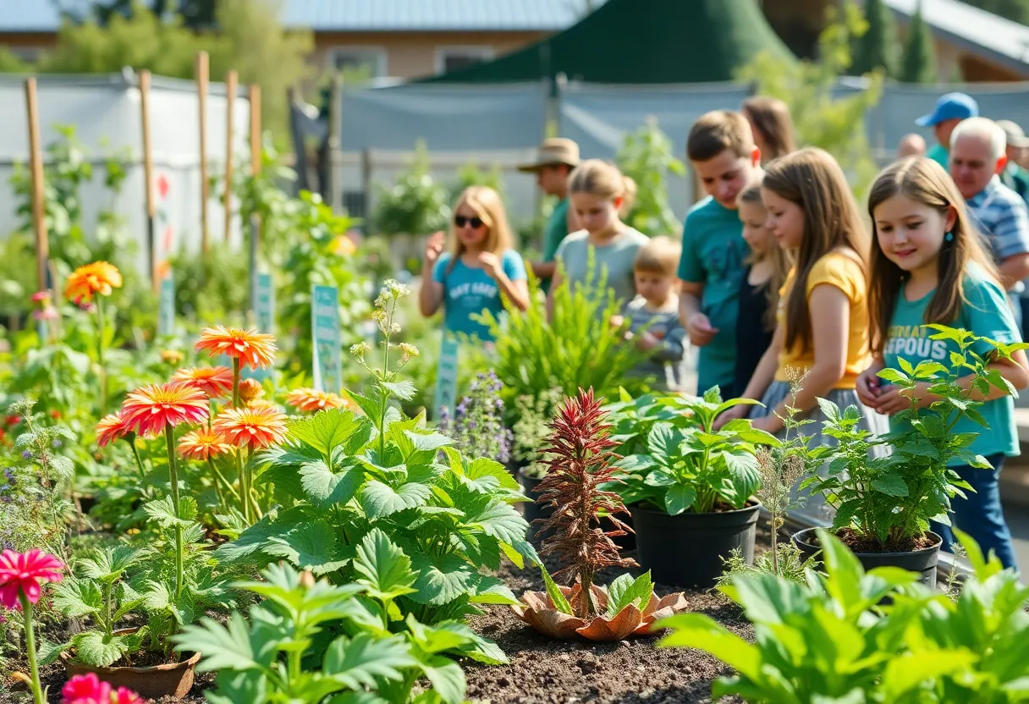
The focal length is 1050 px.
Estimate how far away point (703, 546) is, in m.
2.512
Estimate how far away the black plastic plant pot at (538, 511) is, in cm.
315.0
